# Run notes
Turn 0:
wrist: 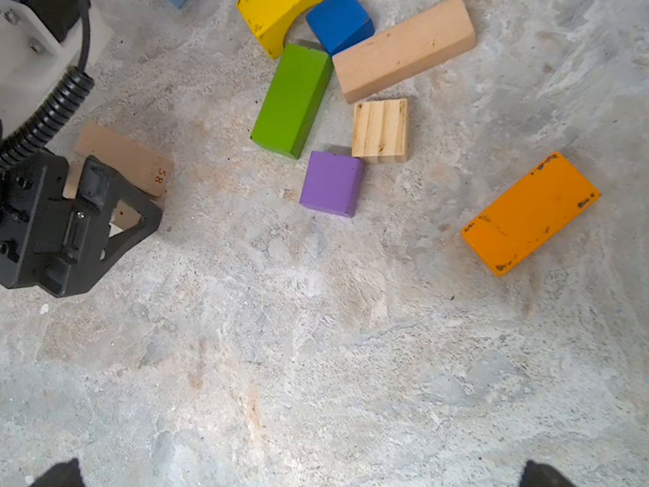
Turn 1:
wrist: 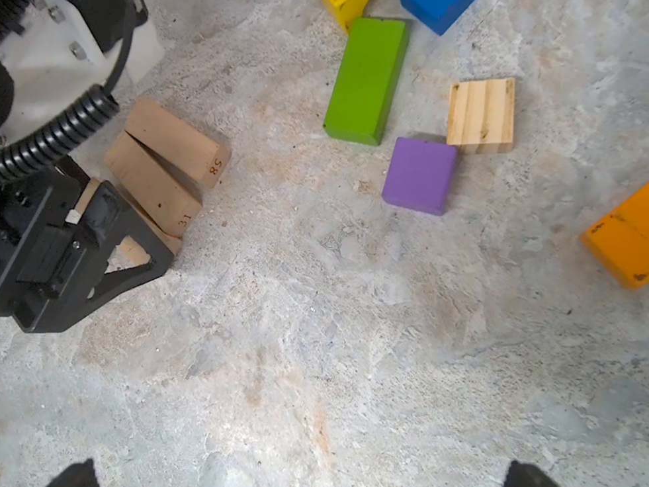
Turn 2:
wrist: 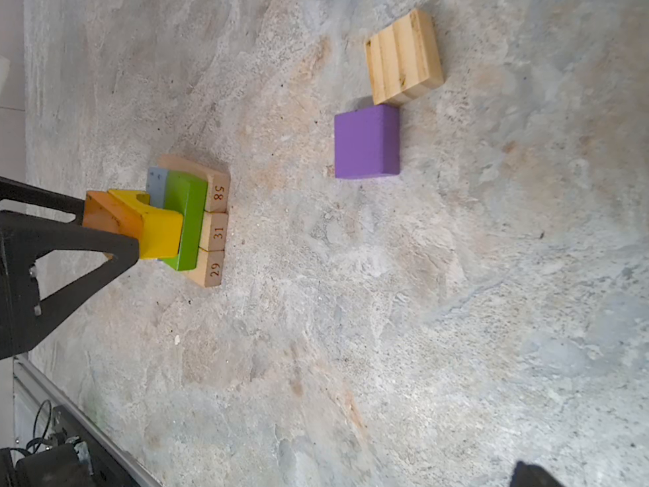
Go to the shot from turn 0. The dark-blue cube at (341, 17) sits 26.2 cm from the camera.
